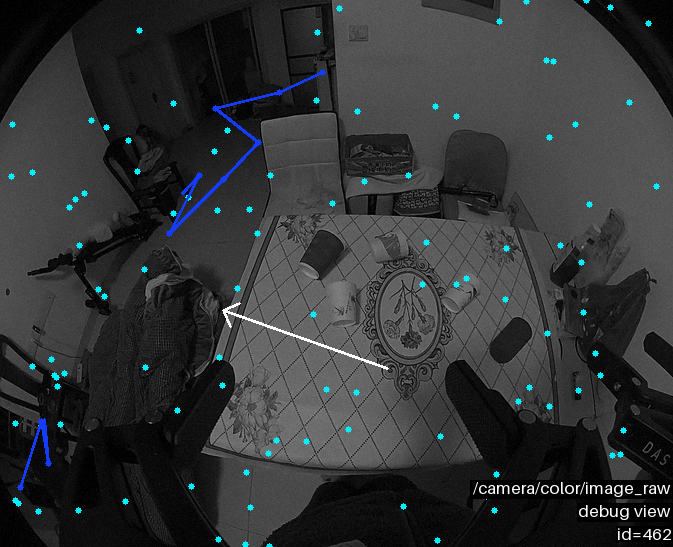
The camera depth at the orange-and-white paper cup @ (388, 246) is 63.1 cm.
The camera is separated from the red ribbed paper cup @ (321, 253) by 63.4 cm.
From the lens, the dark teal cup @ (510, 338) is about 48.0 cm away.
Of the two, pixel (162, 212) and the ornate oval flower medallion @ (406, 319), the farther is pixel (162, 212).
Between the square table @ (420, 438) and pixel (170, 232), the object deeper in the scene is pixel (170, 232).
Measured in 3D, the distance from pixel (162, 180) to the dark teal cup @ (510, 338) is 243.3 cm.
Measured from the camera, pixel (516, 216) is 110.3 cm away.
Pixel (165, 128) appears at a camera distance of 305.5 cm.
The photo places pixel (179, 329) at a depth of 86.9 cm.
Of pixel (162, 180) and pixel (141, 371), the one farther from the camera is pixel (162, 180).
